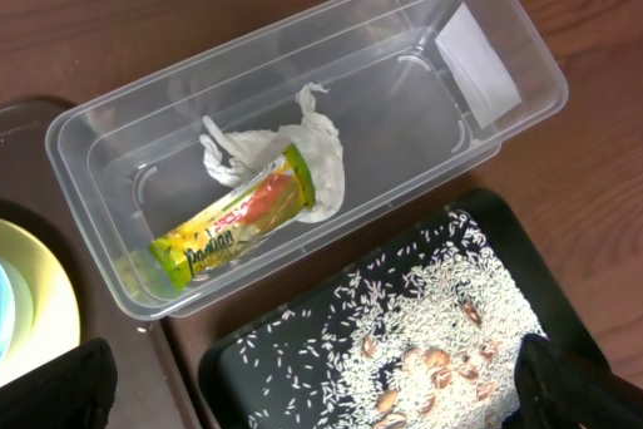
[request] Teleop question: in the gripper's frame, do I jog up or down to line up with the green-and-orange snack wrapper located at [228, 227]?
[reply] In the gripper's frame, the vertical direction toward the green-and-orange snack wrapper located at [228, 227] is down.
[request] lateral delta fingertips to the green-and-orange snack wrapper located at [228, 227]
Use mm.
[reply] The horizontal offset in the image from the tool tip to the green-and-orange snack wrapper located at [228, 227] is 61 millimeters to the left.
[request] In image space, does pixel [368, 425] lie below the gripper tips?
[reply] Yes.
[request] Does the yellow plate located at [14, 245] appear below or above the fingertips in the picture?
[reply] The yellow plate located at [14, 245] appears above the fingertips in the picture.
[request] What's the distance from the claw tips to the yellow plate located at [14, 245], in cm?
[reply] Measured at the fingertips, my distance to the yellow plate located at [14, 245] is 29.6 centimeters.
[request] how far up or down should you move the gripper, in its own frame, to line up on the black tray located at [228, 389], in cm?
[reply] The up/down move of the end effector in its own frame that lines it up with the black tray located at [228, 389] is 17.6 centimeters down.
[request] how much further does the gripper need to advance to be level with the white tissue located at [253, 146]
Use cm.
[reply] Along where the gripper points, the separation between its tips and the white tissue located at [253, 146] is 24.2 centimeters.
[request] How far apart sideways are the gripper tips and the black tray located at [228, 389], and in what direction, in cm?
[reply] For the fingers to line up with the black tray located at [228, 389], the hand should shift 6.2 centimeters to the left.
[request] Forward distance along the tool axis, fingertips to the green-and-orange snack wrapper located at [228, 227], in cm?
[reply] Along the tool axis, the green-and-orange snack wrapper located at [228, 227] sits beyond the tool tip by 20.7 centimeters.
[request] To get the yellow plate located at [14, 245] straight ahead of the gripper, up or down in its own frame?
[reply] To aim directly at the yellow plate located at [14, 245], the end effector must shift, in its own frame, down.
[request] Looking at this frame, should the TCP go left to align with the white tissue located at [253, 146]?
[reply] Yes
